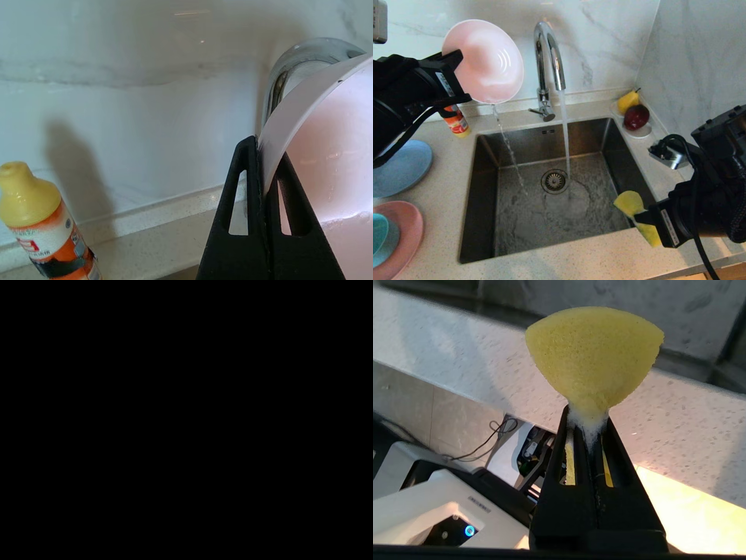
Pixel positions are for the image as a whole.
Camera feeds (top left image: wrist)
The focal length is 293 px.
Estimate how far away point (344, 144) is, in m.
0.167
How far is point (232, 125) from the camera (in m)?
0.477
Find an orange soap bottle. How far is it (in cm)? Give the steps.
Pixel: (48, 237)
Opposite edges: (25, 249), (71, 216)
Span in the image = sqrt((71 - 25)**2 + (249 - 216)**2) = 57 px
Real span ~ 5.7 cm
Distance from the camera = focal length * real span / span in the image = 293 * 5.7 / 57 = 29.3 cm
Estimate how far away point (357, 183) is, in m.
0.178
